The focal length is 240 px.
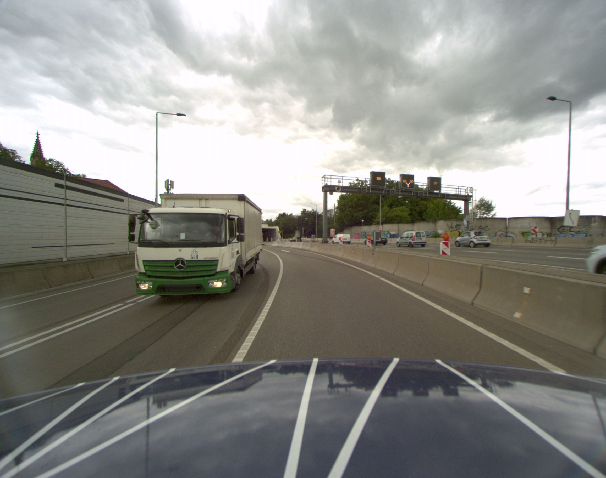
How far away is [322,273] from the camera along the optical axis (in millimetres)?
10599

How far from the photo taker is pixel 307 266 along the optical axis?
1309 centimetres

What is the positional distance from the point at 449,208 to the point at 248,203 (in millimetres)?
46840

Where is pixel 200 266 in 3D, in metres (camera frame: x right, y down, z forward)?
(-2.49, 0.67, 6.02)

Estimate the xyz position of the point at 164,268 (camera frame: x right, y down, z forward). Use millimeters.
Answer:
(-3386, 720, 6054)

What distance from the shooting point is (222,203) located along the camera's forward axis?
7686 millimetres

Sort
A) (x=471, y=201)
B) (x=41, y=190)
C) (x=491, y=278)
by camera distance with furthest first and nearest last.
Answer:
1. (x=471, y=201)
2. (x=41, y=190)
3. (x=491, y=278)

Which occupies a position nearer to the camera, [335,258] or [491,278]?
[491,278]

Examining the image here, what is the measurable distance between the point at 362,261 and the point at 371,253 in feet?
4.39

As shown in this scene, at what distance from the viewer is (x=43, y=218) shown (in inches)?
434

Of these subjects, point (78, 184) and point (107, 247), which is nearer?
point (78, 184)

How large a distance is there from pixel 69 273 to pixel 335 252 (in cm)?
1465

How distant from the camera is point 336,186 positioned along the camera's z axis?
76.7ft

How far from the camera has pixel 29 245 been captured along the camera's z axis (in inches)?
415

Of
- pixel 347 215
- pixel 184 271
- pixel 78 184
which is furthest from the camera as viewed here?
pixel 347 215

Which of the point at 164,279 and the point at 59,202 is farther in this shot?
the point at 59,202

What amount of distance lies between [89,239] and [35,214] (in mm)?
3089

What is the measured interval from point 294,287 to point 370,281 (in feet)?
8.89

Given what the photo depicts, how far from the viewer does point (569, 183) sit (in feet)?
56.2

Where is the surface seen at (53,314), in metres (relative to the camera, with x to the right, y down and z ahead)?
(-6.45, 1.95, 6.57)

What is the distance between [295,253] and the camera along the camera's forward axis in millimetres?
23325

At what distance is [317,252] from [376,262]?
505 inches

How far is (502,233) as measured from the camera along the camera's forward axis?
30979 mm
